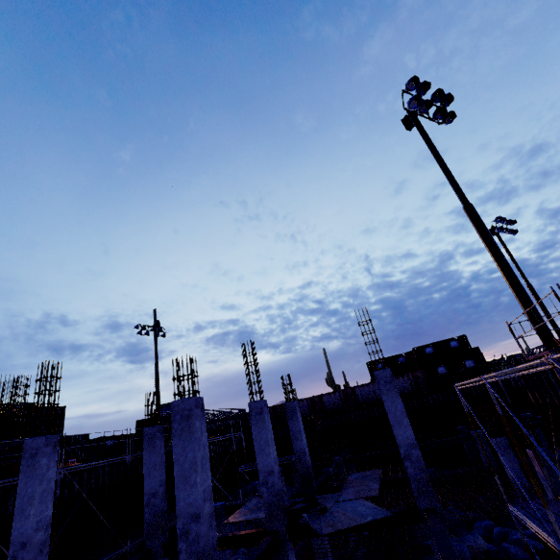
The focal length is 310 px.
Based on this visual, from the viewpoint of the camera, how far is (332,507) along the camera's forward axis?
11493 millimetres

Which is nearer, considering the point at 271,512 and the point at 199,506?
the point at 199,506

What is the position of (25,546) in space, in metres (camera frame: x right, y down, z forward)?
(-6.44, 6.73, 7.56)

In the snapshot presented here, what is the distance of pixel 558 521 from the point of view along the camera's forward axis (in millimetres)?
8797

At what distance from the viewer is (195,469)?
6996 millimetres

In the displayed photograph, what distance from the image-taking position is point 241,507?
48.1 feet

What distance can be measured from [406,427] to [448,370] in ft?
92.5

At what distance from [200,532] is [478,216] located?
1292 cm

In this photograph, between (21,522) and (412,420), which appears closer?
(21,522)

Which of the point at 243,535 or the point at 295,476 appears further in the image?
the point at 295,476

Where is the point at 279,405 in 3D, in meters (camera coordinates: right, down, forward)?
(-0.17, 15.69, 38.16)

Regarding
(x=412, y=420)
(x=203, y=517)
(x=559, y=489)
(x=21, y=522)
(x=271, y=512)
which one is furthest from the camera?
(x=412, y=420)

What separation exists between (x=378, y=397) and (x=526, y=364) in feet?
105

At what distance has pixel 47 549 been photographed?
26.1 ft

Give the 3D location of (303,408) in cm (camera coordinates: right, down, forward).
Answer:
(273, 1561, 3719)

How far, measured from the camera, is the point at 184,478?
699cm

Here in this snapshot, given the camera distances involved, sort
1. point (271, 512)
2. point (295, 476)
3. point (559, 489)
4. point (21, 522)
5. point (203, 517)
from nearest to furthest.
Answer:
point (203, 517), point (21, 522), point (271, 512), point (559, 489), point (295, 476)

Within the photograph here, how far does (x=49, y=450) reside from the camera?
8.75 m

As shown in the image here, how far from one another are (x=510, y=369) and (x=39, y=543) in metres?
12.3

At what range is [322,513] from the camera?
10.8 m

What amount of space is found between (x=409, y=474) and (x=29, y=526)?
10.8 metres

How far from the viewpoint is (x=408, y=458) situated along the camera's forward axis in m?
10.0

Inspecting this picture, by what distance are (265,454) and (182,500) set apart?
501 cm
